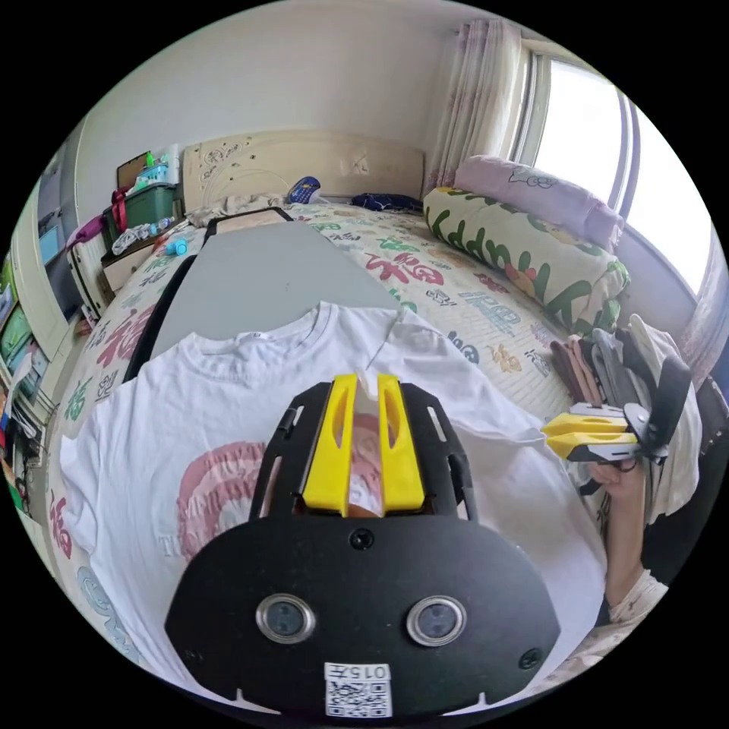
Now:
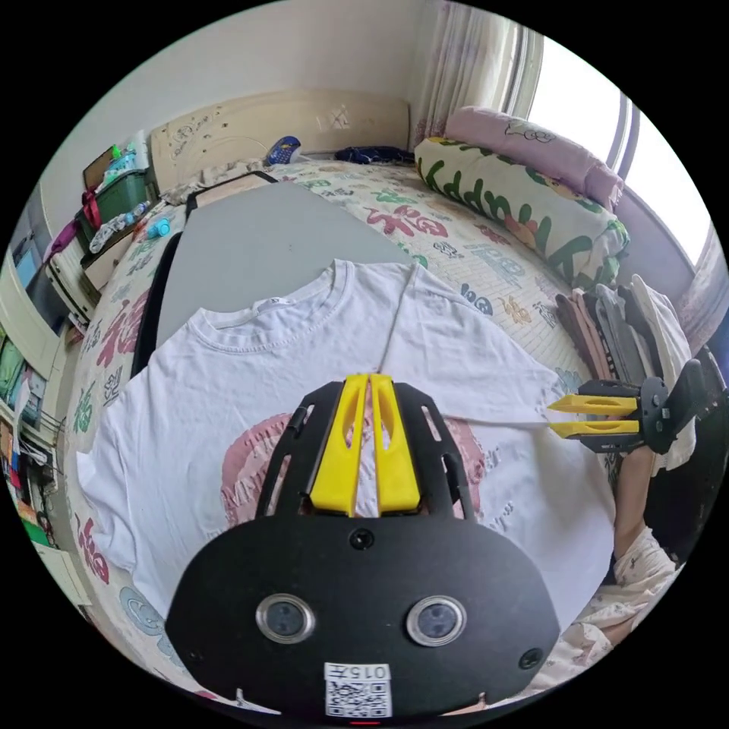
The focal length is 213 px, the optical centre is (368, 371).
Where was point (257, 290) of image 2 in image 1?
[247, 322]
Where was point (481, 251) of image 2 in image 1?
[476, 299]
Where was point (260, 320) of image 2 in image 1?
[240, 351]
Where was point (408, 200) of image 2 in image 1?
[411, 248]
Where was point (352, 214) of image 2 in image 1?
[353, 259]
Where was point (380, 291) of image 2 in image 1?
[358, 336]
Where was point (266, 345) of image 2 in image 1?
[241, 375]
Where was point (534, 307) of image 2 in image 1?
[527, 356]
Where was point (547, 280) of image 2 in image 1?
[544, 328]
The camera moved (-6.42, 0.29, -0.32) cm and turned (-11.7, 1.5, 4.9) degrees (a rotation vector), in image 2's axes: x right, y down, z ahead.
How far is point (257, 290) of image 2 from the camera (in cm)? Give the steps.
In image 1: (247, 322)
Lens distortion: too large to triangulate
Depth: about 41.2 cm
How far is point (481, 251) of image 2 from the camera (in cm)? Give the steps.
In image 1: (476, 299)
Lens distortion: too large to triangulate
Depth: about 62.6 cm
